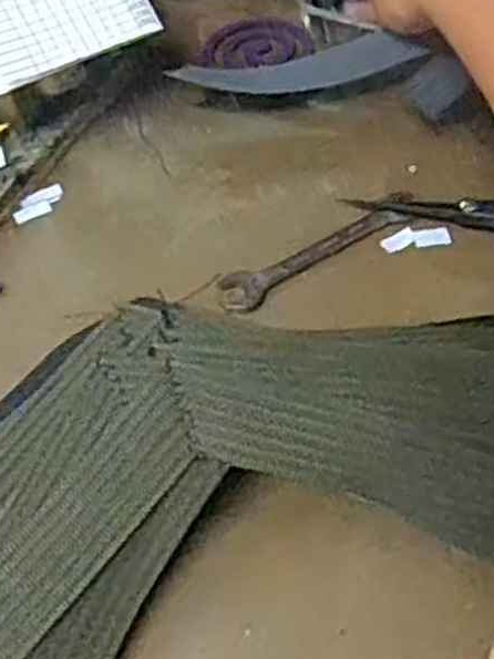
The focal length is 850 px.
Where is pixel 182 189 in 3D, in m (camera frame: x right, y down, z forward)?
(-0.037, -0.080, 0.487)

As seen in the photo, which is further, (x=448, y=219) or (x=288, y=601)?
(x=448, y=219)

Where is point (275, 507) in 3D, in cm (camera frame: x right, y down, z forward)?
(1.2, 7.5, 36.6)

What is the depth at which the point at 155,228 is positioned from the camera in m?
0.468

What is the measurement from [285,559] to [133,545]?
0.065m

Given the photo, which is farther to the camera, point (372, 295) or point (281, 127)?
point (281, 127)

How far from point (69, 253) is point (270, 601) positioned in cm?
21.6

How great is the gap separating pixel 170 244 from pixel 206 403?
0.155 meters

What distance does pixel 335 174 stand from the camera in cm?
49.1

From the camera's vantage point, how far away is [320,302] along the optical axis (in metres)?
0.435

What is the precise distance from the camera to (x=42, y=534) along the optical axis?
1.064ft

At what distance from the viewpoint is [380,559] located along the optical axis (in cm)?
35.4

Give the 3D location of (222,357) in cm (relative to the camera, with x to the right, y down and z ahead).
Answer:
(-0.9, 1.0, 33.3)

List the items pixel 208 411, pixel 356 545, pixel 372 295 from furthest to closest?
pixel 372 295
pixel 356 545
pixel 208 411

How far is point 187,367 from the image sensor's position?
327 millimetres

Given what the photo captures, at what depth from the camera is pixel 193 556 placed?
1.181ft

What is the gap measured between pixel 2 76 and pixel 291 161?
0.168 metres

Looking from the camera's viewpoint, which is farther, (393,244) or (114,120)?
(114,120)

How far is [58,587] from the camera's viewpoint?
322mm

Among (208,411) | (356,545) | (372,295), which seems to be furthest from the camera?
(372,295)

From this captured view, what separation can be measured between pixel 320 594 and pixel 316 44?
0.376m

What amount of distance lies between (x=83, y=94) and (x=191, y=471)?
0.288 metres

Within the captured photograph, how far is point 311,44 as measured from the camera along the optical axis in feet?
1.874
